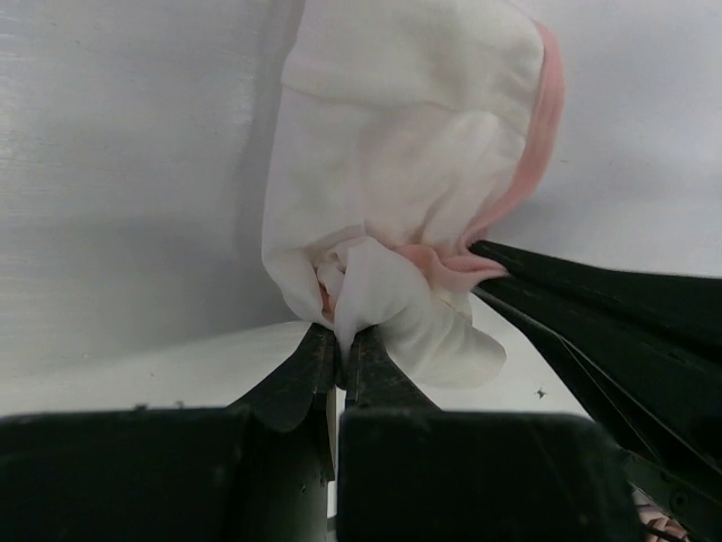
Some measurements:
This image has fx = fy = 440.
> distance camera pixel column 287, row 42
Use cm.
10.5
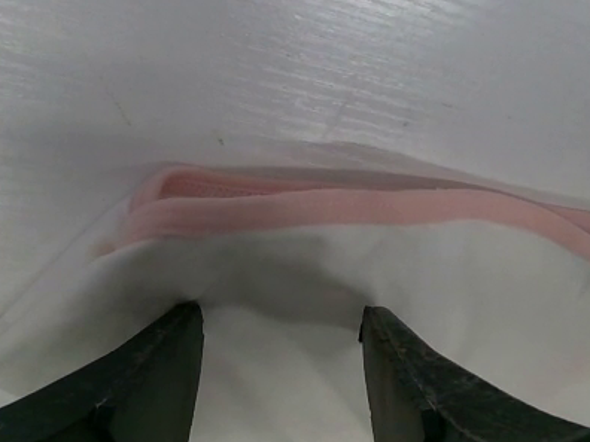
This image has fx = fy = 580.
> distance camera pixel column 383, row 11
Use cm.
13.2
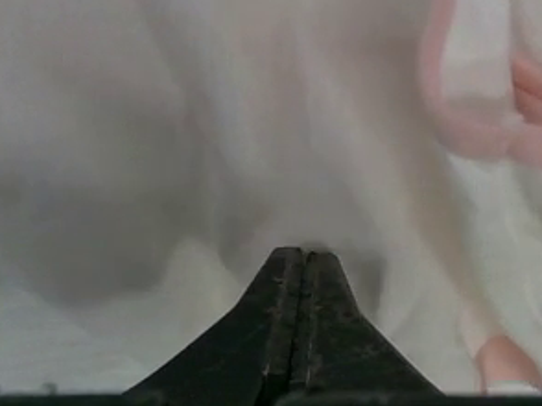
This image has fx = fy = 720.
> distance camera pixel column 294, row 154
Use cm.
15.3
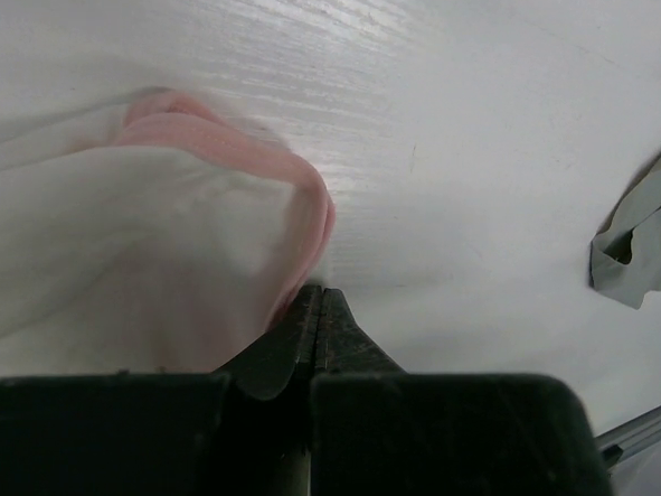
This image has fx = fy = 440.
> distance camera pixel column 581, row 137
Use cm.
18.4
